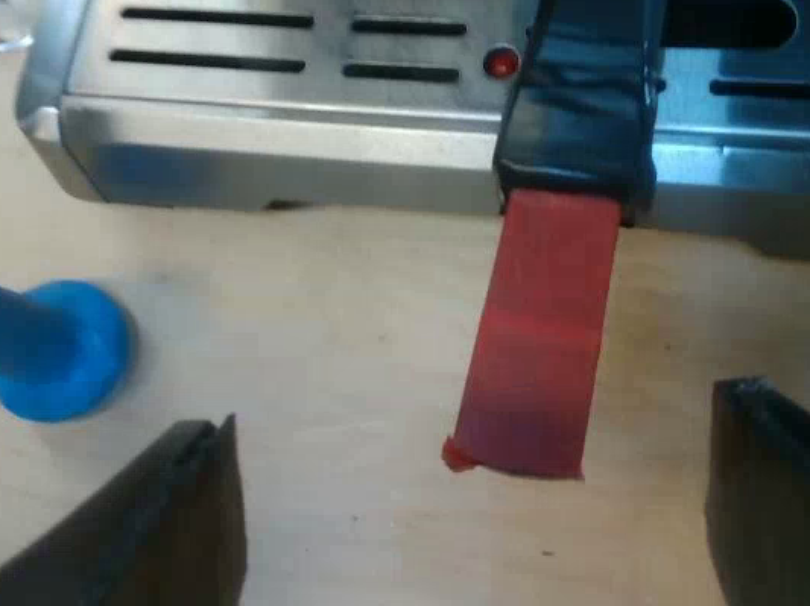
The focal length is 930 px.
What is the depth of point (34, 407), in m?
0.317
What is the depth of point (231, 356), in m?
0.327
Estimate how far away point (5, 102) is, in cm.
37.4
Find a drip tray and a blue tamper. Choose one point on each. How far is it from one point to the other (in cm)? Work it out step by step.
Drip tray: at (333, 75), depth ≈ 28.8 cm
Blue tamper: at (47, 345), depth ≈ 30.2 cm
Difference in the image plane ≈ 12.7 cm
Depth difference = 30.2 − 28.8 = 1.4 cm
Total distance = √(difference in the image plane² + depth difference²) = √(12.7² + 1.4²) = 12.8 cm
